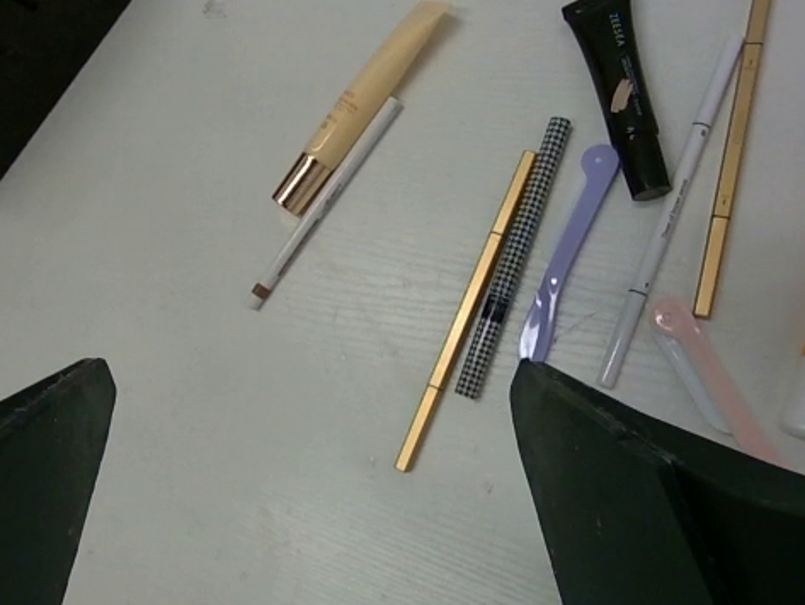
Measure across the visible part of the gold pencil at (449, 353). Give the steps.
True span ≈ 15.1 cm
Edges: (401, 471), (532, 153)
Apparent span = √((532 - 401)² + (471 - 153)²) = 344 px
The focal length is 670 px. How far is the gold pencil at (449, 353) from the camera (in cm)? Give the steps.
Depth = focal length × true span / apparent span = 670 × 15.1 / 344 = 29.4 cm
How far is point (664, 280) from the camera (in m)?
0.267
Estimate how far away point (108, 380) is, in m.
0.150
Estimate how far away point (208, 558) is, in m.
0.329
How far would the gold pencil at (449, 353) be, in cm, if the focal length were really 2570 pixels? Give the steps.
Depth = focal length × true span / apparent span = 2570 × 15.1 / 344 = 112.8 cm
